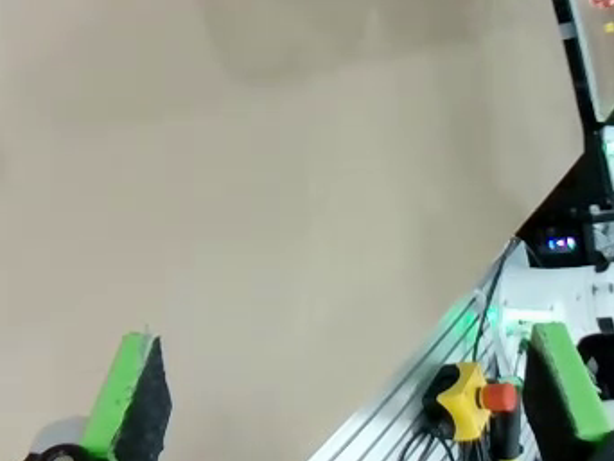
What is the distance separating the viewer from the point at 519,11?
2.778 ft

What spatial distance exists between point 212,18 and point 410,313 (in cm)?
26.9

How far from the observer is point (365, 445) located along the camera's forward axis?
686mm

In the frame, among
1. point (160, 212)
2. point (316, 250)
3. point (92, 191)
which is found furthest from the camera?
point (316, 250)

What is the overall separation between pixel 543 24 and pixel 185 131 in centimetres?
82.2

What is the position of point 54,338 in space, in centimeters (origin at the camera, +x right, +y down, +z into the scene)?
(-10.5, 4.6, 25.6)

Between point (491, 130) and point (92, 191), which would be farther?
point (491, 130)

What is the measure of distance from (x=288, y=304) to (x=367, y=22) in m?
0.242

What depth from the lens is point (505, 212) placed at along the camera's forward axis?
699 millimetres

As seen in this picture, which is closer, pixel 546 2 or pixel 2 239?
pixel 2 239

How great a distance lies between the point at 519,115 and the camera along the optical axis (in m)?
0.779

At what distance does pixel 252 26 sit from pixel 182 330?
186mm

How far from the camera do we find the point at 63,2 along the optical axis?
0.886 ft

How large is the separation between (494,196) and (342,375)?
0.342m

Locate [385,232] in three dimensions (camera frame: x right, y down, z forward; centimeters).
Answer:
(5.8, 0.2, 48.0)

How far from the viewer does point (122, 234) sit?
0.954 feet

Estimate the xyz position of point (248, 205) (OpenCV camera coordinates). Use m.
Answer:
(-0.033, -0.014, 0.362)

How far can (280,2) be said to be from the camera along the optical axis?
404 millimetres

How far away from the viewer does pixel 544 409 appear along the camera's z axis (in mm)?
122

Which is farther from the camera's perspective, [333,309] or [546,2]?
[546,2]

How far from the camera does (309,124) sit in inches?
16.44

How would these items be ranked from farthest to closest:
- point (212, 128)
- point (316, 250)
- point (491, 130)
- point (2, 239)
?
point (491, 130)
point (316, 250)
point (212, 128)
point (2, 239)

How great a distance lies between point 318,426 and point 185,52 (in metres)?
0.235
